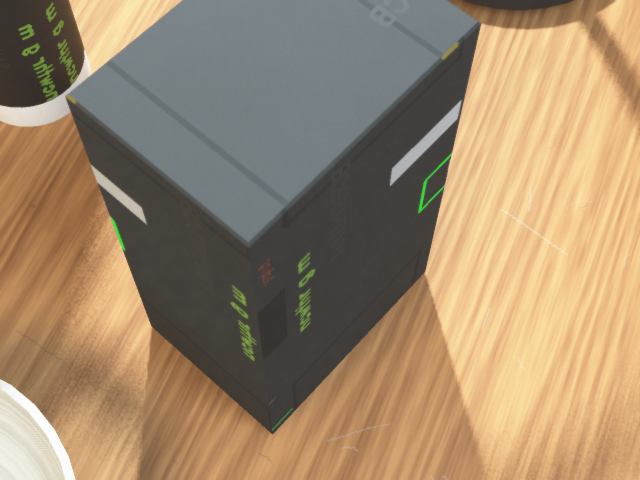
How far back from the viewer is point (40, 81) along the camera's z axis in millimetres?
433

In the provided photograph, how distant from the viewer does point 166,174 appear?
25.9 centimetres

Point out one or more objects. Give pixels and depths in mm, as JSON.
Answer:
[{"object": "box", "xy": [277, 176], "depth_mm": 259}]

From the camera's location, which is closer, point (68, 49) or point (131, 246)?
point (131, 246)

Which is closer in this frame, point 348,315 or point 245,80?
point 245,80

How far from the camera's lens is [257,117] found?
0.27 metres

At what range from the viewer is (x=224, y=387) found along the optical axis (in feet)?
1.30

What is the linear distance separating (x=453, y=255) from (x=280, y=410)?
10.4 cm

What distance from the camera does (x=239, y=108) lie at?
0.880 ft

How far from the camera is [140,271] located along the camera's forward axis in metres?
0.36

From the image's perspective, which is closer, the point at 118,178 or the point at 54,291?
the point at 118,178

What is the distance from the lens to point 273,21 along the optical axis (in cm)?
28.1

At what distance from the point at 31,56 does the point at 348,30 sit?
0.615ft

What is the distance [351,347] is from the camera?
406 millimetres

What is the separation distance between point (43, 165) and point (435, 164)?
0.642ft

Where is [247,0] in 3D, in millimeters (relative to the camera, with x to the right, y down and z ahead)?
(-20, -67, 285)

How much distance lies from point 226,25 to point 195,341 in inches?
5.31

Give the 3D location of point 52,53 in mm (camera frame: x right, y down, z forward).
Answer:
(-111, -77, 425)
